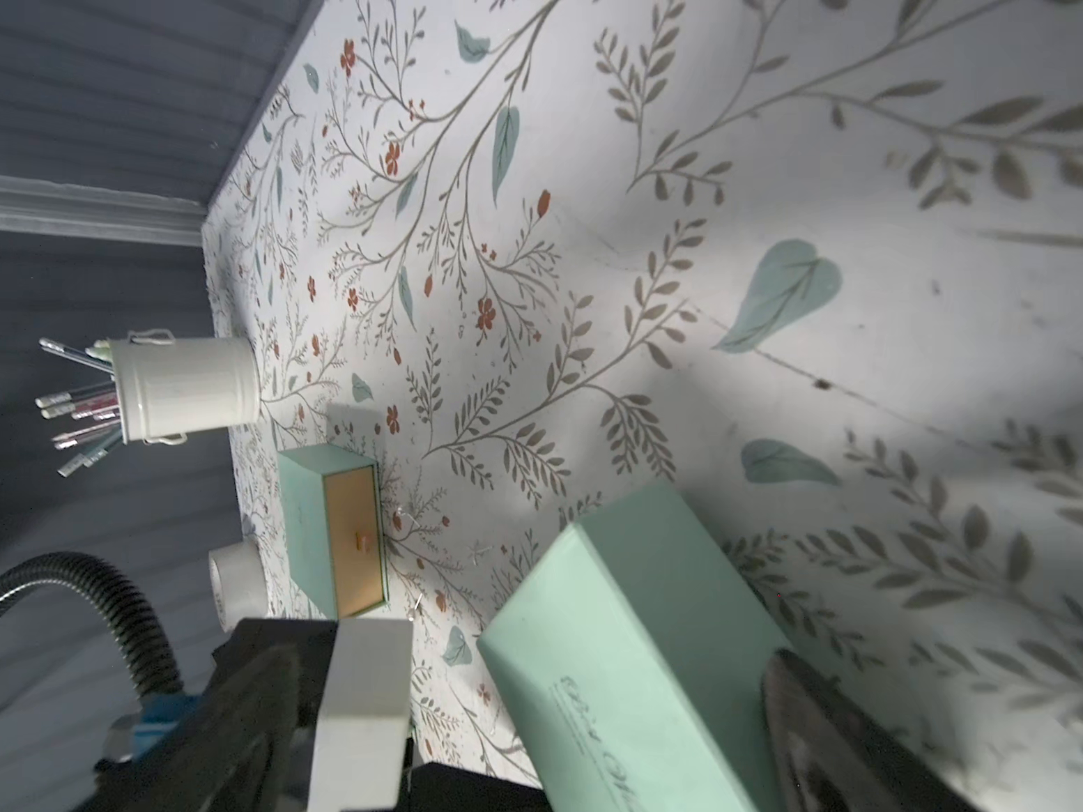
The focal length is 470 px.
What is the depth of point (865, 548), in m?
0.11
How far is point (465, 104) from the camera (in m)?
0.20
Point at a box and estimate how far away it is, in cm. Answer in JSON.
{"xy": [629, 646], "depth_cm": 9.7}
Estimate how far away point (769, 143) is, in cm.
11.3
